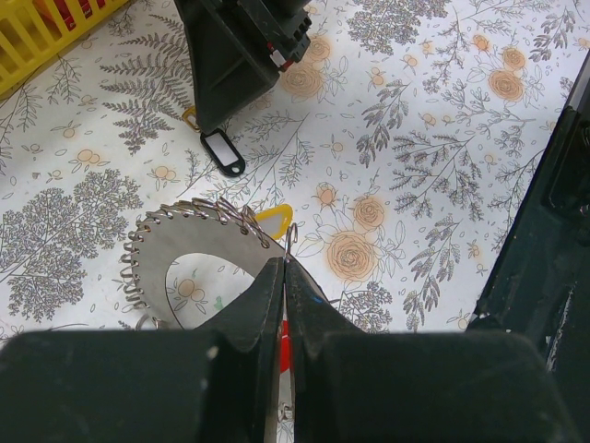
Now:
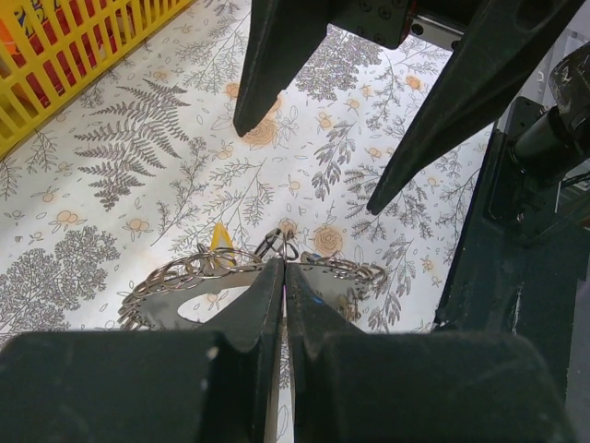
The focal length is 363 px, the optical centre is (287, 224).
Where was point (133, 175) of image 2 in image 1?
[162, 118]
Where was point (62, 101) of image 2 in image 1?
[88, 24]
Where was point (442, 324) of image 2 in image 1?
[481, 316]
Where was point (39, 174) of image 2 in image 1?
[60, 106]
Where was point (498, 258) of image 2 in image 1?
[551, 252]
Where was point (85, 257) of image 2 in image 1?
[105, 202]
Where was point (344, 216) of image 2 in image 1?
[388, 187]
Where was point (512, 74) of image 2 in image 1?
moved
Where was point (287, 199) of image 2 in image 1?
[328, 162]
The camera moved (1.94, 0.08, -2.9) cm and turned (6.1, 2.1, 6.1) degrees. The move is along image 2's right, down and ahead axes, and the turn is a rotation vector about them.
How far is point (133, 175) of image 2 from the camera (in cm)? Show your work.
Match in image 1: (162, 118)
Lens distortion: small
Corrected for the turn = (162, 118) rotated by (-6.1, -2.1, -6.1) degrees = (142, 172)
Disparity in x = 142 - 133 = 9 px, too small to triangulate
Estimated depth ≈ 33.2 cm
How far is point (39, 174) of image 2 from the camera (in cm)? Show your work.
Match in image 1: (60, 106)
Lens distortion: small
Corrected for the turn = (60, 106) rotated by (-6.1, -2.1, -6.1) degrees = (38, 170)
Disparity in y = 170 - 174 = -4 px, too small to triangulate
Estimated depth ≈ 31.8 cm
